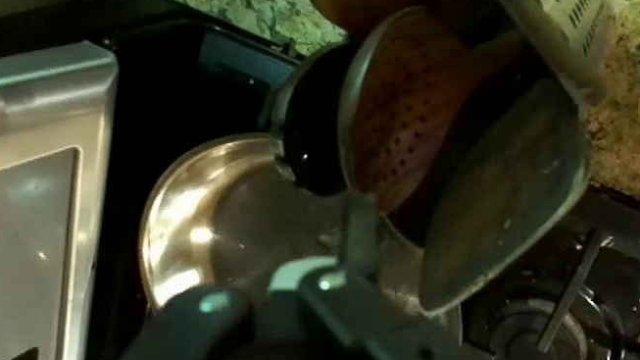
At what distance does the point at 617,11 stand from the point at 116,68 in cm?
33.4

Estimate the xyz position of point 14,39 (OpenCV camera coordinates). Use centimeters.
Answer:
(-19.0, -8.8, 47.7)

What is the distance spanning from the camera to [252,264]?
61.2 centimetres

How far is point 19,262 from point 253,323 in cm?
43.0

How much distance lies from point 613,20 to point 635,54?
28mm

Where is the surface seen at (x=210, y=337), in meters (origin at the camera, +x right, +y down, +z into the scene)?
(-0.016, 0.024, 0.110)

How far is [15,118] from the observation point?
443 mm

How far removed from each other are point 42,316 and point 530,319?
36.6 cm

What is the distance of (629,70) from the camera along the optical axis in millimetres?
464

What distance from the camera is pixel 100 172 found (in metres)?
0.530

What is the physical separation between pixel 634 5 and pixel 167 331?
0.429 meters

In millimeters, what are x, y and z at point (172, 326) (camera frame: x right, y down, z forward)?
(-22, 22, 113)

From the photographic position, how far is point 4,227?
47.8 centimetres

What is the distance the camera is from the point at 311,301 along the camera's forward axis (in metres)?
0.115

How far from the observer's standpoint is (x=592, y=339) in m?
0.530

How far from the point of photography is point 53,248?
53.2cm

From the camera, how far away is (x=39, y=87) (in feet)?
1.467

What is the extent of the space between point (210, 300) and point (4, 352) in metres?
0.477
